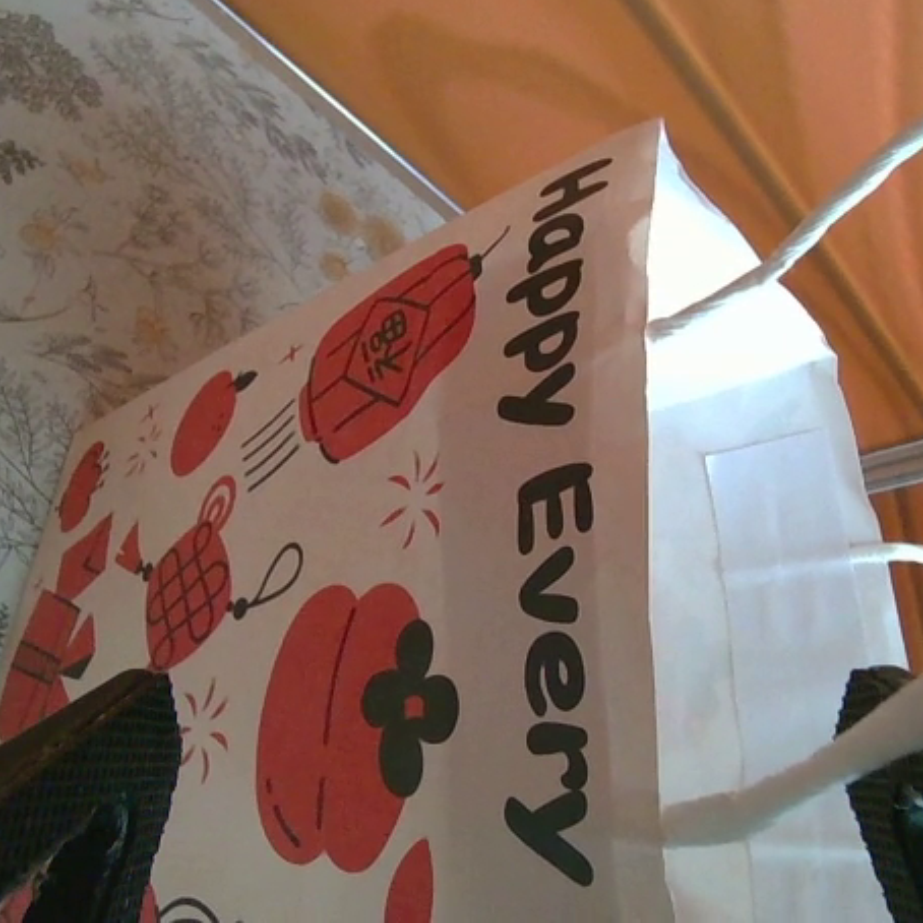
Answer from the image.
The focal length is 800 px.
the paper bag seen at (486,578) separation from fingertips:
1.7 in
